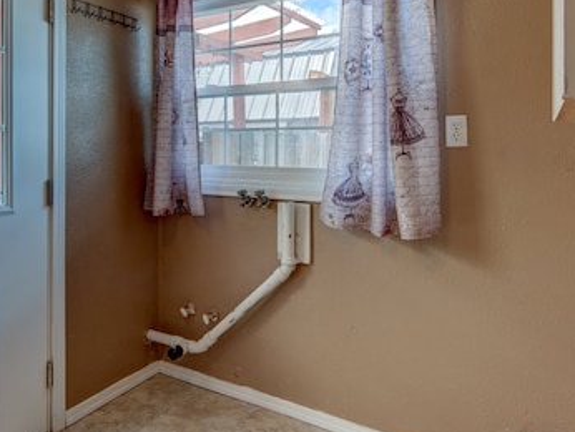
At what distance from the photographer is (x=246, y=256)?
2311mm

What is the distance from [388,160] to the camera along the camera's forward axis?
1.85 metres

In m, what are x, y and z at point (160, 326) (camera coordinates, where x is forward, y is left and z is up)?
(2.60, 0.71, -0.59)

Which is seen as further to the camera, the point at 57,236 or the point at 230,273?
the point at 230,273

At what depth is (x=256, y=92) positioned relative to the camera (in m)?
2.23

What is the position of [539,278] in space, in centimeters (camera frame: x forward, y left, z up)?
(184, -84, -19)

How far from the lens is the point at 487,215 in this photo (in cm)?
187

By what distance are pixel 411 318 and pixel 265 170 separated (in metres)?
0.86

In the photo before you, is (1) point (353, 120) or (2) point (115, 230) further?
(2) point (115, 230)

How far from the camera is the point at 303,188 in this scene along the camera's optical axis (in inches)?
84.3

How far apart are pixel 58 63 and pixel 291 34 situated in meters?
1.05

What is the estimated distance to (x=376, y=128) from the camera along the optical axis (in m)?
1.83

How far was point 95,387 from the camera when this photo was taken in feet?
7.33

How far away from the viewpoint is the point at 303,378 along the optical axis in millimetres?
2275

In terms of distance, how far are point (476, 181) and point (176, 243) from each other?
144 cm

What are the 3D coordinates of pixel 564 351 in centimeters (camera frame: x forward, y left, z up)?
(185, -90, -43)

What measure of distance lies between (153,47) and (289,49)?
742mm

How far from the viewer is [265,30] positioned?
7.16 feet

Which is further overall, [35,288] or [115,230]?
[115,230]

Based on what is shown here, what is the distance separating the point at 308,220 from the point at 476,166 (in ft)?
2.27

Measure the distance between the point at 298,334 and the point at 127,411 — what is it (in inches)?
34.3
